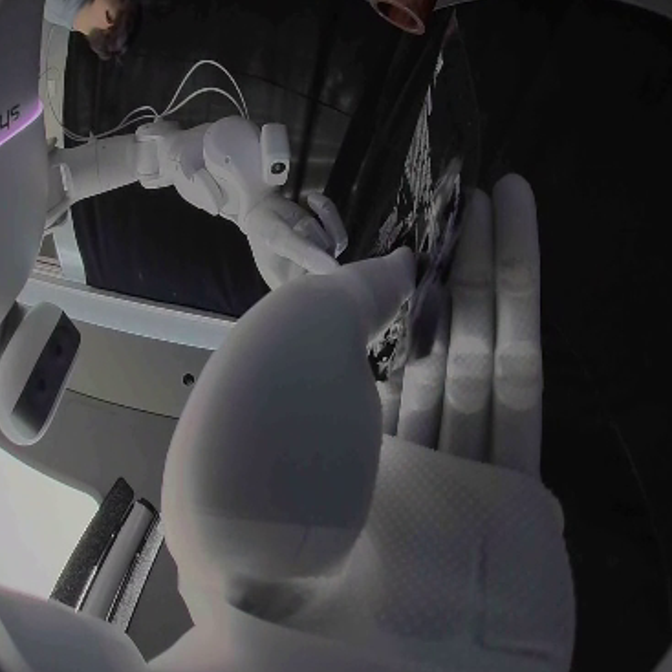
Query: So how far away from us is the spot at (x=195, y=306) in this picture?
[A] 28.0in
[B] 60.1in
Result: B
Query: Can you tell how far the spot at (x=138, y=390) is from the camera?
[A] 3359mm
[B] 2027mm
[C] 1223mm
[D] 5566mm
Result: C
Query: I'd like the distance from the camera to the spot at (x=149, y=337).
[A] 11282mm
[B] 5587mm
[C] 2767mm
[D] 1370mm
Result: D
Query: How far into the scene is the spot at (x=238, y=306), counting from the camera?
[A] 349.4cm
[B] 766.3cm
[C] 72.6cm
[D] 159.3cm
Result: D
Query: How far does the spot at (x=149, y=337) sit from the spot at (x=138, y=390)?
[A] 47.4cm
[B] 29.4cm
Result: B
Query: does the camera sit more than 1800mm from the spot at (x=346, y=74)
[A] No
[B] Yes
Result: A
